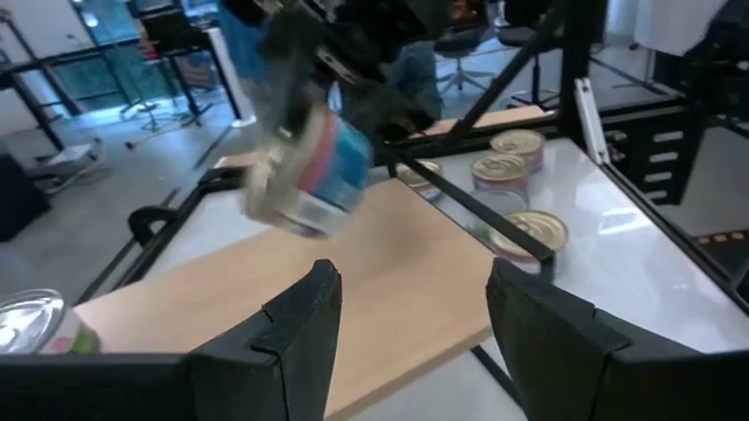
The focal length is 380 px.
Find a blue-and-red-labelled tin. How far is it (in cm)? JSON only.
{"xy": [306, 188], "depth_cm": 19.9}
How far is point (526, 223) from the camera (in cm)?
46.3
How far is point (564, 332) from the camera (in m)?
0.067
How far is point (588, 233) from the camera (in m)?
0.495
